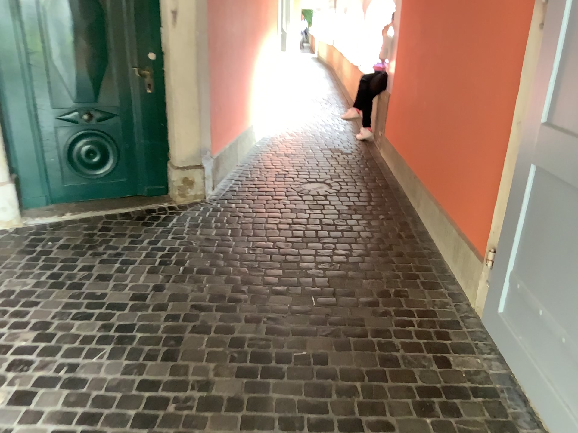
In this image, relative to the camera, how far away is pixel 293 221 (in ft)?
11.2

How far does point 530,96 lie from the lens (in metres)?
1.88

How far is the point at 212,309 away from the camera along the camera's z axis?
242cm

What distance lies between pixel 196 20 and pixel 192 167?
3.43 feet

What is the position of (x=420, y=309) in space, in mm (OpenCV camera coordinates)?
(693, 471, 2445)

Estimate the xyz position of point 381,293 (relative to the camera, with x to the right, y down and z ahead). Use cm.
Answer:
(52, 41, 257)

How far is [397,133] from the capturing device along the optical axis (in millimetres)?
4359

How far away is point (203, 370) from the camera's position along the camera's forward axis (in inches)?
79.6

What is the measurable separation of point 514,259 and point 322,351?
910 mm

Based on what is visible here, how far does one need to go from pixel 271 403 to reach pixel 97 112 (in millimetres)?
2554

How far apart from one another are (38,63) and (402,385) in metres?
3.00

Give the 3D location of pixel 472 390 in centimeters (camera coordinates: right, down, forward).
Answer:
(76, 70, 194)

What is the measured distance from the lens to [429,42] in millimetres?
3424

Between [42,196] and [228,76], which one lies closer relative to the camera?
[42,196]

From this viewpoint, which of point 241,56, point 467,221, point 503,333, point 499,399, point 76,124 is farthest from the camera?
point 241,56

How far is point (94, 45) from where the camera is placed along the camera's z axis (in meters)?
3.30

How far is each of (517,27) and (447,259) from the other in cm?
134

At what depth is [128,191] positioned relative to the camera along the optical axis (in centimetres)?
376

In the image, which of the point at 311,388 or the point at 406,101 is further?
the point at 406,101

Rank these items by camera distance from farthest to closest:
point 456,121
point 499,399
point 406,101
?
1. point 406,101
2. point 456,121
3. point 499,399

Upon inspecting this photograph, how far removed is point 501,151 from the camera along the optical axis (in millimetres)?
2225

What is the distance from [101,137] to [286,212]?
58.2 inches

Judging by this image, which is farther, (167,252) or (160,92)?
(160,92)
